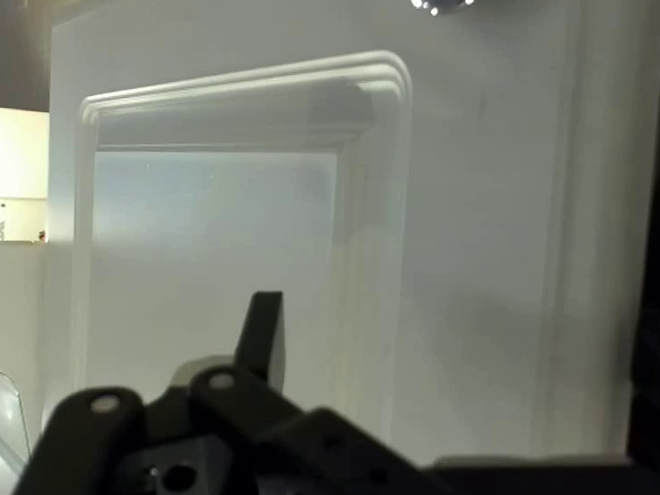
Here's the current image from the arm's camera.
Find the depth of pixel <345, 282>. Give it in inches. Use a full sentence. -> Pixel <345, 282> sits 8.0 inches from the camera.
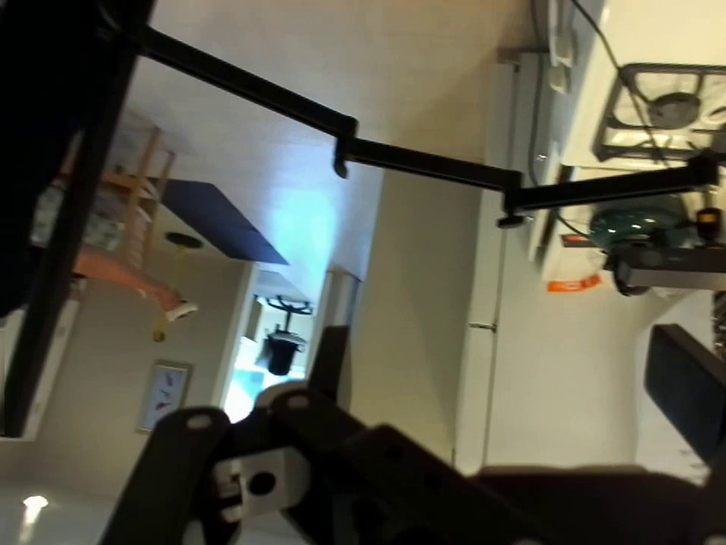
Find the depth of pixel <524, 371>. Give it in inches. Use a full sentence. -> Pixel <524, 371> sits 71.4 inches from the camera.
